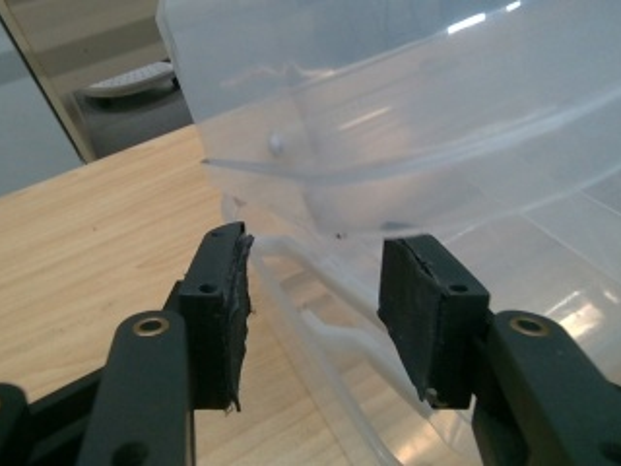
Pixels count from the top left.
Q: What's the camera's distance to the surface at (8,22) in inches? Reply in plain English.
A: The camera is separated from the surface at (8,22) by 41.2 inches.
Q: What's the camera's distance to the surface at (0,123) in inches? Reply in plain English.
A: The camera is separated from the surface at (0,123) by 45.4 inches.
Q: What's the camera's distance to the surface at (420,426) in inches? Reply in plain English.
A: The camera is separated from the surface at (420,426) by 9.2 inches.
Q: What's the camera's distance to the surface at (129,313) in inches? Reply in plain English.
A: The camera is separated from the surface at (129,313) by 11.7 inches.
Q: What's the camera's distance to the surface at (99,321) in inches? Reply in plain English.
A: The camera is separated from the surface at (99,321) by 11.6 inches.
